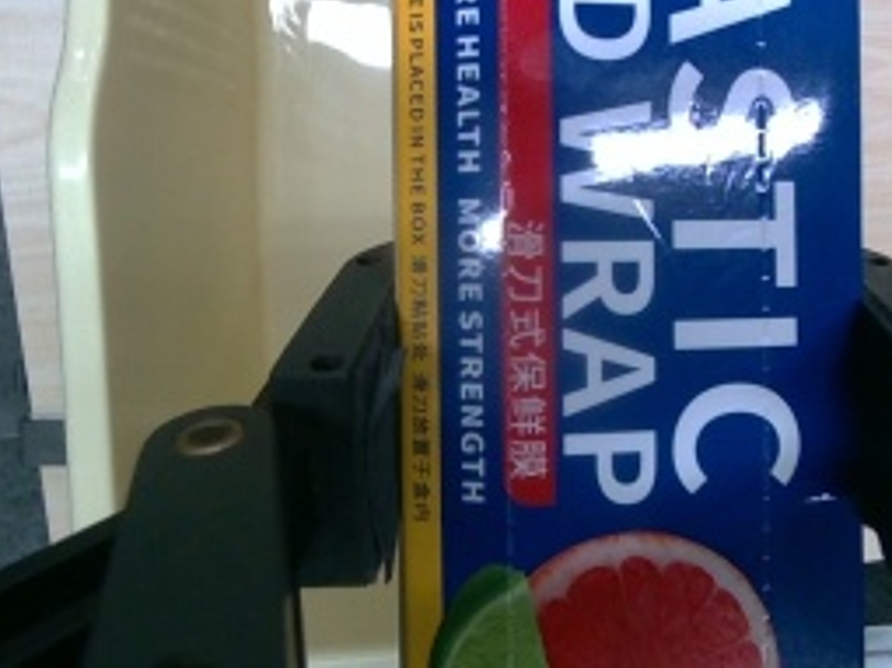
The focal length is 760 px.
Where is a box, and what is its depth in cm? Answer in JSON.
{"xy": [627, 239], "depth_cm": 8.6}
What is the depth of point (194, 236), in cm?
23.8
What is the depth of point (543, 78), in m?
0.085
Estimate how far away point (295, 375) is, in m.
0.072
